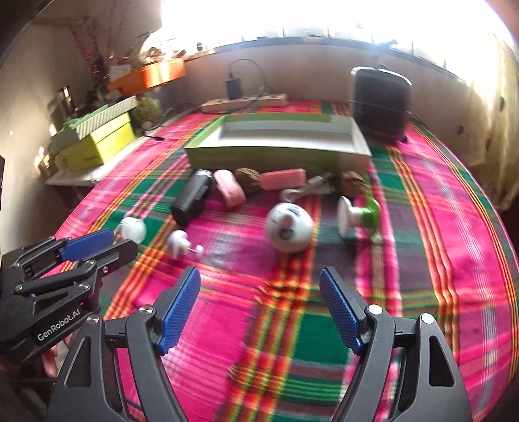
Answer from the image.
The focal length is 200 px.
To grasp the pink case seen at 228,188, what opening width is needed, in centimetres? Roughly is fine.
2 centimetres
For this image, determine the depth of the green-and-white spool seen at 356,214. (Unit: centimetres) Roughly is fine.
15 centimetres
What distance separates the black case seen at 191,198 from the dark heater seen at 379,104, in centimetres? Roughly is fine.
33 centimetres
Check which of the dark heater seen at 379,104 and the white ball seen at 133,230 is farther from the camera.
the dark heater
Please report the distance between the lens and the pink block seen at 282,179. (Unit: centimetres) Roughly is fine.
20 centimetres
